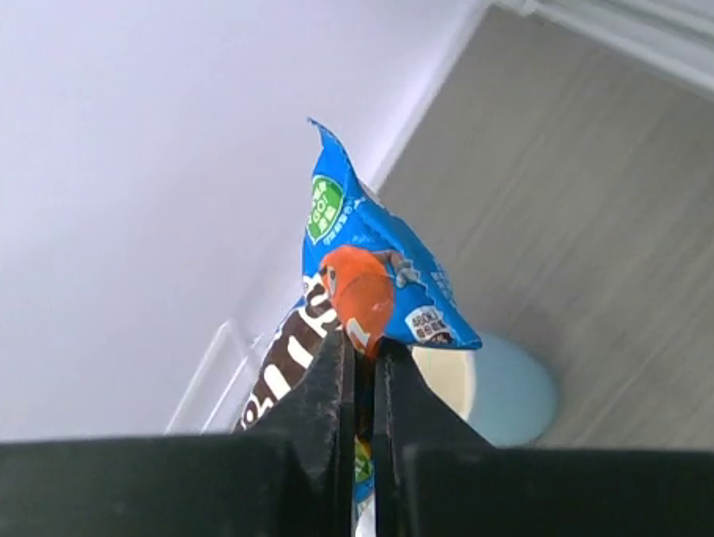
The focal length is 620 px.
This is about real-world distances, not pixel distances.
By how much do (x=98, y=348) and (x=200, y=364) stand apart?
113mm

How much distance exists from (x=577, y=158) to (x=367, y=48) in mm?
237

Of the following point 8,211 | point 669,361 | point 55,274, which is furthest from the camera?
point 55,274

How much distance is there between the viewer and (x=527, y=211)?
457 millimetres

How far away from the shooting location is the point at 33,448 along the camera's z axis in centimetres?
3.5

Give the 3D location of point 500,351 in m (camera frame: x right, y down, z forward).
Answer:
(0.088, 0.051, 0.374)

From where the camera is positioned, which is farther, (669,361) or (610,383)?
(610,383)

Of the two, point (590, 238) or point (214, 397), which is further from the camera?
point (214, 397)

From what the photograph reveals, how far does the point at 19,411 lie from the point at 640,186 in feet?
2.04

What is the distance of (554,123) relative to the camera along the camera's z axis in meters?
0.46

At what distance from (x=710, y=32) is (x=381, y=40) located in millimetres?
287

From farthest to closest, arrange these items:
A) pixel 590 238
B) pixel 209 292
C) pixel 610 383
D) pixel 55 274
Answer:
1. pixel 209 292
2. pixel 55 274
3. pixel 590 238
4. pixel 610 383

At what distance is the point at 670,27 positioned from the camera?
0.40m

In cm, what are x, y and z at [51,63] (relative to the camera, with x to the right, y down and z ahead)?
(-23.2, -15.5, 47.5)

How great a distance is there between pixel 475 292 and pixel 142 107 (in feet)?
1.03

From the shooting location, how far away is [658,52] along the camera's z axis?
0.40 metres

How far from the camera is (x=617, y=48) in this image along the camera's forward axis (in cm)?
43.1

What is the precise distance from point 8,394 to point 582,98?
0.60 meters

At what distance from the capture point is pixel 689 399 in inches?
13.34

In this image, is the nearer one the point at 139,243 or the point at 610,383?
the point at 610,383

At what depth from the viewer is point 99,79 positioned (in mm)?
494

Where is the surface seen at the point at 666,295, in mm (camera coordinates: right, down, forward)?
(187, 16, 362)

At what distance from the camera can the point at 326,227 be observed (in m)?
0.15
